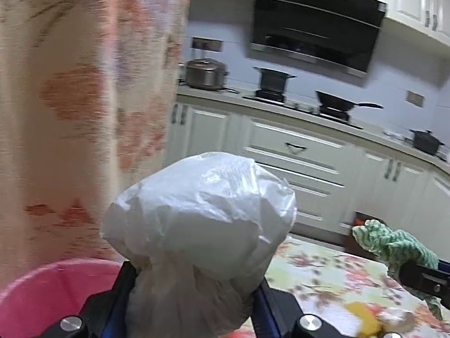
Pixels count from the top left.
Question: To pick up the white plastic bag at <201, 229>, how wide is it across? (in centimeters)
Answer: 5.7

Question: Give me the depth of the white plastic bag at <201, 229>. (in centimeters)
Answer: 8.8

